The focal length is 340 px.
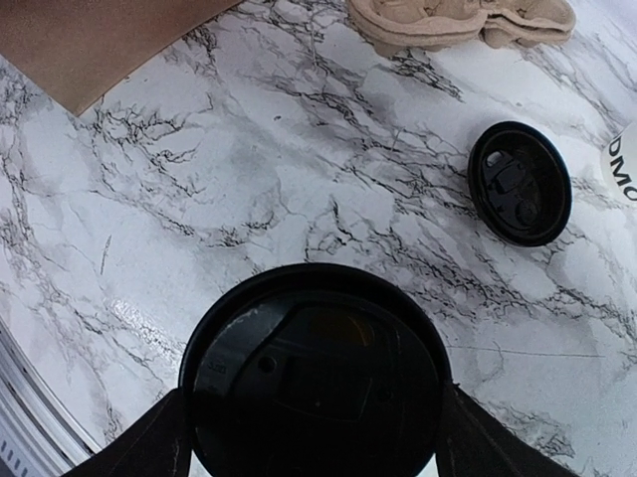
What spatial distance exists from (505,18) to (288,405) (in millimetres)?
287

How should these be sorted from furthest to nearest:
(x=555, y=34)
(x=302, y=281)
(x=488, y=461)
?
(x=555, y=34) → (x=302, y=281) → (x=488, y=461)

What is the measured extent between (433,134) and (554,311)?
161 millimetres

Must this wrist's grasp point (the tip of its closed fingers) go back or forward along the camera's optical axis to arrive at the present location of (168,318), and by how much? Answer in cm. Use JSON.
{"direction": "forward", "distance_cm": 11.6}

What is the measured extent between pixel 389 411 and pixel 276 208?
159 millimetres

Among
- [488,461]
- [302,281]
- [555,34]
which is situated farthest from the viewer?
[555,34]

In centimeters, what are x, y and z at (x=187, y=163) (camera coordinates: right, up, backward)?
(-8.7, 5.1, -23.0)

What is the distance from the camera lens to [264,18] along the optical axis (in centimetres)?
25.6

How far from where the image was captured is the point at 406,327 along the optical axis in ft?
0.293

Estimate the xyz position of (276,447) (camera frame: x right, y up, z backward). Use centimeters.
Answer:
(-1.0, -6.0, -8.4)

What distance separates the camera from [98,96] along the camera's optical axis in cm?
24.2

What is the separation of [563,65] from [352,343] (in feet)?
1.157

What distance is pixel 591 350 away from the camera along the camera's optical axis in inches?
7.82

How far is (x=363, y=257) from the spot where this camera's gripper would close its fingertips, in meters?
0.132

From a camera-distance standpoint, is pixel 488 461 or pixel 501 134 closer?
pixel 488 461

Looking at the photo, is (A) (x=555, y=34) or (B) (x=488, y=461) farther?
(A) (x=555, y=34)

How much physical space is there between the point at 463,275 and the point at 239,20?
0.274m

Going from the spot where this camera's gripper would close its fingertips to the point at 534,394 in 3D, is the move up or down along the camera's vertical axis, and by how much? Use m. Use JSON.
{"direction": "down", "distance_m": 0.064}

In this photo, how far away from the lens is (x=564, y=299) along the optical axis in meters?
0.207

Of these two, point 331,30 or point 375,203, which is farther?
point 331,30

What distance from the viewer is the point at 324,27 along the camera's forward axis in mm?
252

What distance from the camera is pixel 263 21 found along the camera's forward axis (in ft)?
0.836

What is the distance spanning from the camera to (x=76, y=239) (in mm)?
221

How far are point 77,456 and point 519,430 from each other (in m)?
0.339

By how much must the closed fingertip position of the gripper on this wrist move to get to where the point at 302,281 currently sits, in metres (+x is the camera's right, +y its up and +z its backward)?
(-0.003, 0.039, -0.004)

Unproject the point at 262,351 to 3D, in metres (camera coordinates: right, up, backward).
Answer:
(-0.013, -0.031, -0.088)

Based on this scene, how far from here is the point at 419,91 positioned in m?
0.239
